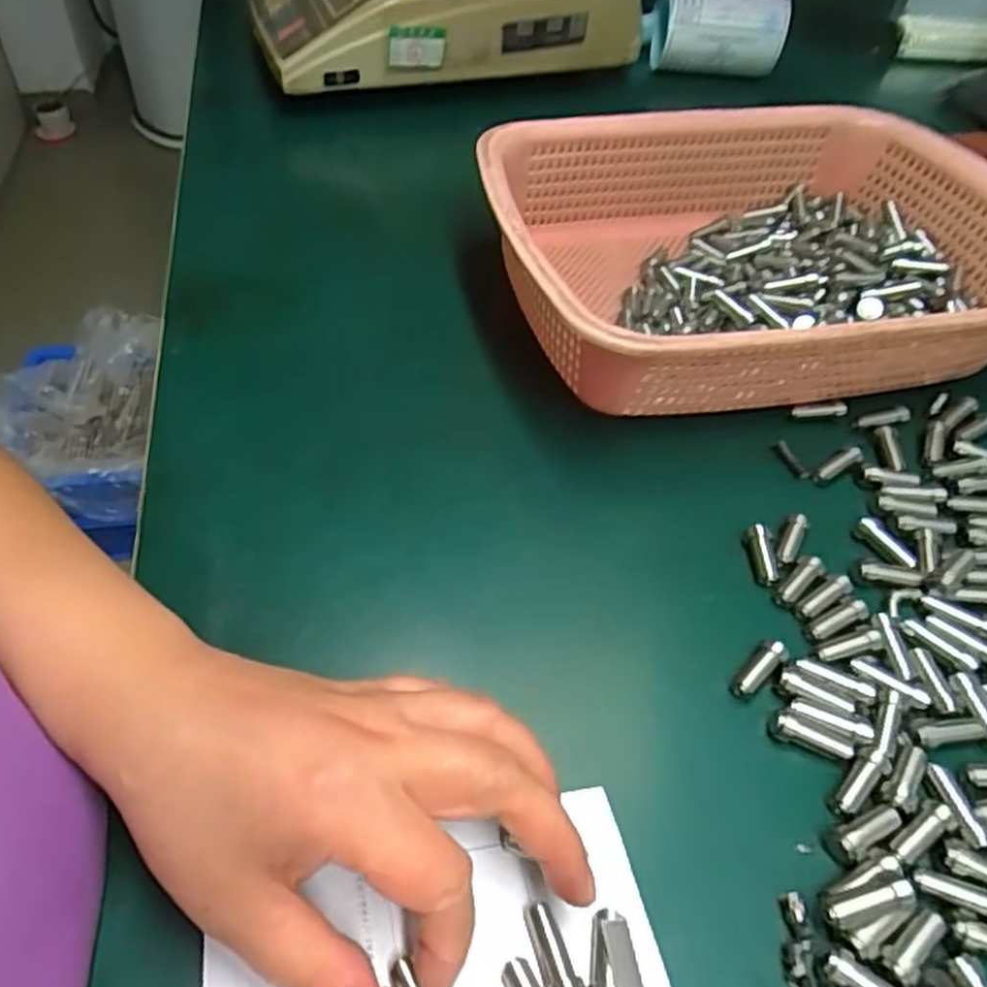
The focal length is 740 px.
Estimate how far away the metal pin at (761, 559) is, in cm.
32.7
